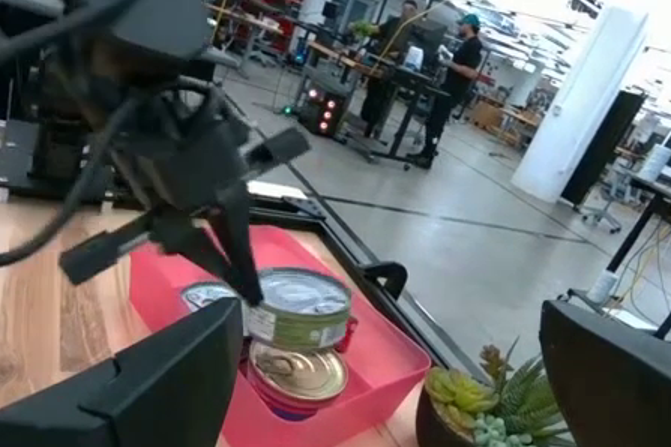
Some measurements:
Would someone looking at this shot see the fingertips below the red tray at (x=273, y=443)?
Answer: No
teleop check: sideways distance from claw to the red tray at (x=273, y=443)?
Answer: Left: 6.0 centimeters
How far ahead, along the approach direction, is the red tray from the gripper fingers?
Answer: 16.3 centimeters
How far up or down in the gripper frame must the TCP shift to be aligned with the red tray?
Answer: Down: 19.2 centimeters
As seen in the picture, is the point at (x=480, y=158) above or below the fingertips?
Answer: Above
